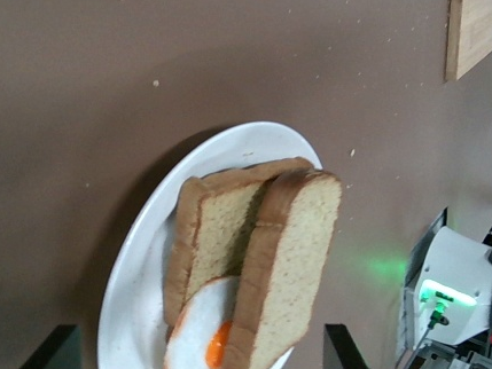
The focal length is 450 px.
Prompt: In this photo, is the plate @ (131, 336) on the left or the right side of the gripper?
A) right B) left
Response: B

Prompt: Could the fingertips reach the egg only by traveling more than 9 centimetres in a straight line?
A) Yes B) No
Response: A

